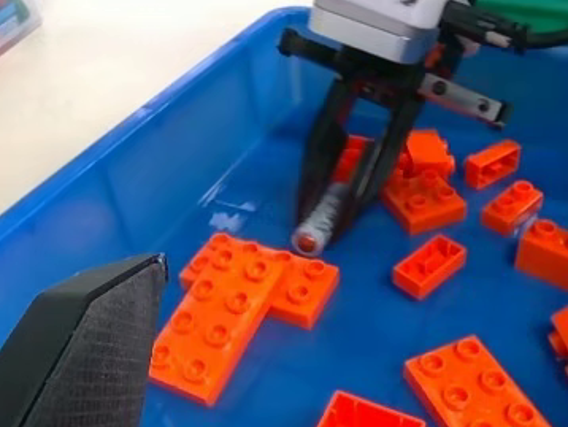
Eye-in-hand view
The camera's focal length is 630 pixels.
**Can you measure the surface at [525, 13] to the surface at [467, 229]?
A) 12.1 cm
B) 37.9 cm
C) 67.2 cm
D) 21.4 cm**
A

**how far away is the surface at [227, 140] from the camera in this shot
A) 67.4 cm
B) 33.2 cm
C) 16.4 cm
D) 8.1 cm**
B

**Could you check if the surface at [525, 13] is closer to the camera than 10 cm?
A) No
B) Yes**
A

